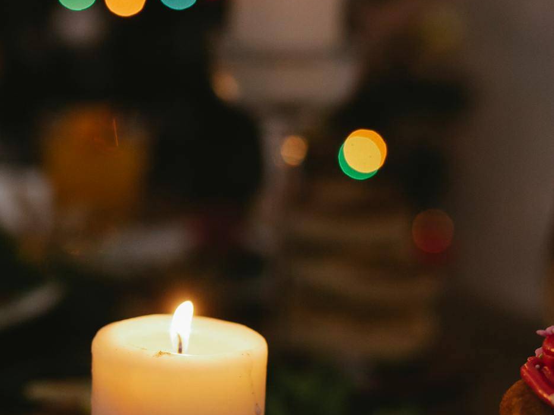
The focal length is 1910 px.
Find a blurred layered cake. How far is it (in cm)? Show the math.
Pixel: (357, 276)
Opposite edges: (323, 177), (384, 359)
Apparent span = sqrt((384 - 323)^2 + (359 - 177)^2) = 192 px
True span: about 13.1 cm
Depth = focal length * true span / apparent span = 1910 * 13.1 / 192 = 130.3 cm
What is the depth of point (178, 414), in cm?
73.1
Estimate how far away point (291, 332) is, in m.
1.29
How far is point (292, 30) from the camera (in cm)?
121.8
